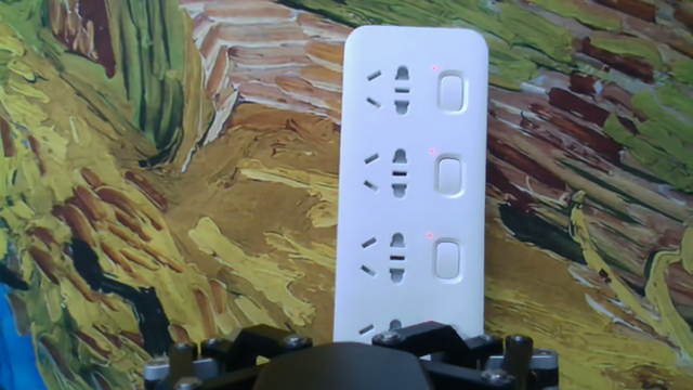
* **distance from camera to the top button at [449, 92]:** 9.8 inches.
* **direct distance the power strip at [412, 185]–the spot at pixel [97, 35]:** 7.5 inches.
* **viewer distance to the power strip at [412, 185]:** 9.6 inches.
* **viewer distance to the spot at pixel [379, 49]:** 9.7 inches.
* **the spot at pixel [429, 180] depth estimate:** 9.7 inches.
